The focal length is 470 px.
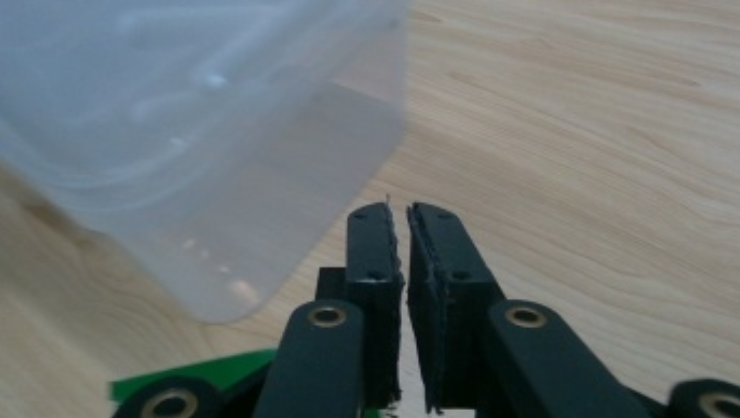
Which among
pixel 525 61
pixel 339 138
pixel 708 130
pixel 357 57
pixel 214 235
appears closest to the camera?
pixel 214 235

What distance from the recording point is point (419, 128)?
0.961 feet

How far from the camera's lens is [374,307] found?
7.9 centimetres

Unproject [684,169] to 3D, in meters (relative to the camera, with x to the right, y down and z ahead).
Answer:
(0.171, -0.022, 0.257)

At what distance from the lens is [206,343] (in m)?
0.219

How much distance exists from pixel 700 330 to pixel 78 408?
0.276 m

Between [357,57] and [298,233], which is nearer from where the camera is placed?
[357,57]

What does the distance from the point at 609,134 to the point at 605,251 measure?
3.23 inches

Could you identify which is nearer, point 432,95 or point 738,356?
point 738,356

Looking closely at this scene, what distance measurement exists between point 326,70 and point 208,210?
0.252ft

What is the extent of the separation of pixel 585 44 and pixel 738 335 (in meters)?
0.211

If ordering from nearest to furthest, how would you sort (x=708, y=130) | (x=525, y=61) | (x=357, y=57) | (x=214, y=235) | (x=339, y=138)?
(x=214, y=235) → (x=357, y=57) → (x=339, y=138) → (x=708, y=130) → (x=525, y=61)

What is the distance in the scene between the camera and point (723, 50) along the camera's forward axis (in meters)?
0.312

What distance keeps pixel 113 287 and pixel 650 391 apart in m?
0.255

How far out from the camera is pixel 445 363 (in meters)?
0.078

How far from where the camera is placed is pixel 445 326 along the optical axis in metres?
0.077

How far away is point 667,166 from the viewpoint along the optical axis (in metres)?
0.259

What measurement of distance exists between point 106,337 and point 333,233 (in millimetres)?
122

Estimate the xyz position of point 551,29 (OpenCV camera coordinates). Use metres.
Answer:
(0.131, -0.130, 0.342)

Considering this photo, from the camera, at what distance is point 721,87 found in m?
0.293

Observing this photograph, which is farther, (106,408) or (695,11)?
(695,11)

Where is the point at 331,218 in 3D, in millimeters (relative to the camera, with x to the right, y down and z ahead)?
(-21, 5, 254)

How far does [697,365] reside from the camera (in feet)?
0.645
